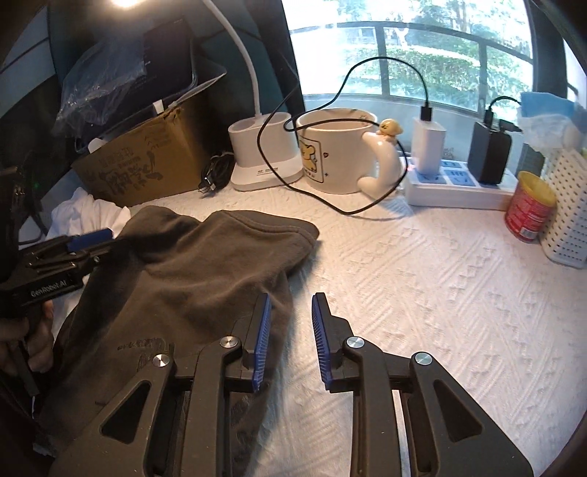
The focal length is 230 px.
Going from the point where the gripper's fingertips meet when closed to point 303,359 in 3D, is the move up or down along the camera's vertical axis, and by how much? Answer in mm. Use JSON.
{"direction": "down", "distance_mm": 43}

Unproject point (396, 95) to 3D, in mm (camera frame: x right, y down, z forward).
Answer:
(775, -1070, 1288)

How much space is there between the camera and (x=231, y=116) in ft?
1.032

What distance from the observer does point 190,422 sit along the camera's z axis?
41 millimetres

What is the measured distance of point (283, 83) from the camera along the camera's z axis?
0.955ft

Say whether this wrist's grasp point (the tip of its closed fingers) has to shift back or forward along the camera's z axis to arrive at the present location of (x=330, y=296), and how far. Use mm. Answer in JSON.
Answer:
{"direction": "forward", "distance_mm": 41}

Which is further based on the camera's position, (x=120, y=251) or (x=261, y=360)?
(x=120, y=251)

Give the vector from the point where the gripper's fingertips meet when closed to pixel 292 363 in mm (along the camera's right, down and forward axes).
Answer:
(0, 45, 7)

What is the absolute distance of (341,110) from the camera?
259 millimetres

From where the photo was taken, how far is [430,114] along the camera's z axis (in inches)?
7.52

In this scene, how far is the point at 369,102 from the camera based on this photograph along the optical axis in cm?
138.0

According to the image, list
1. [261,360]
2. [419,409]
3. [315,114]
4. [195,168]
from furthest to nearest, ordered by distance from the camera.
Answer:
[195,168] → [315,114] → [261,360] → [419,409]

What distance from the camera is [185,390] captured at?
6.3 cm

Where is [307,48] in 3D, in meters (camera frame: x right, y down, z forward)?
(0.128, -1.463, 1.267)

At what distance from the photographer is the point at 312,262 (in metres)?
0.197

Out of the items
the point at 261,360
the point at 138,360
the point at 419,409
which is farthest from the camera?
the point at 138,360

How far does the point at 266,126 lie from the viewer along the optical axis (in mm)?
274

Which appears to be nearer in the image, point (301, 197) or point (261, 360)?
point (261, 360)

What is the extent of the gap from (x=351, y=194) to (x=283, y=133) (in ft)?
0.411

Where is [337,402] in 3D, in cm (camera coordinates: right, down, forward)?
(2.9, 9.9, 11.1)

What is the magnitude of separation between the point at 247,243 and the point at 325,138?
131 mm

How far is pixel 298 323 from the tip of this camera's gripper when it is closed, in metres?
0.038

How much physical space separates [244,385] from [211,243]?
0.501 feet

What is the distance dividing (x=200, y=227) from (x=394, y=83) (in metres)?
1.730

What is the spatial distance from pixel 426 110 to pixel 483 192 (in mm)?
112

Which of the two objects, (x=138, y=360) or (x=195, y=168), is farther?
(x=195, y=168)

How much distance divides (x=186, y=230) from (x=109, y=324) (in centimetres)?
12.9
